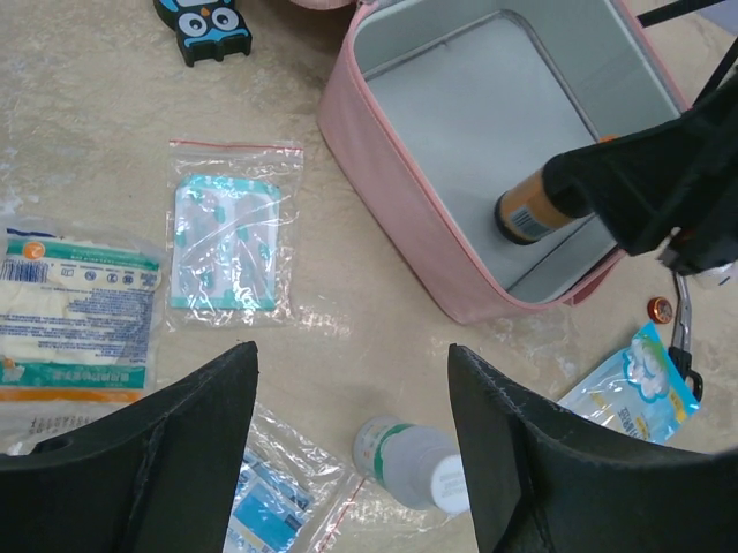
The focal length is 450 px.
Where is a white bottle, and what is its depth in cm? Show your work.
Location: (413, 460)
Edge pixels: (403, 503), (425, 426)
Apparent span = √((425 - 403)² + (503 - 426)²) = 80 px
Physical span ≈ 4.3 cm
Depth = focal length · physical span / apparent span = 450 · 4.3 / 80 = 24.2 cm
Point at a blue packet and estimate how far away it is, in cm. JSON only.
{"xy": [637, 394], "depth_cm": 38.3}
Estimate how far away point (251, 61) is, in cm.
33.1
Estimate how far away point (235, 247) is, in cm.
29.8
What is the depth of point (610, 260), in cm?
30.4
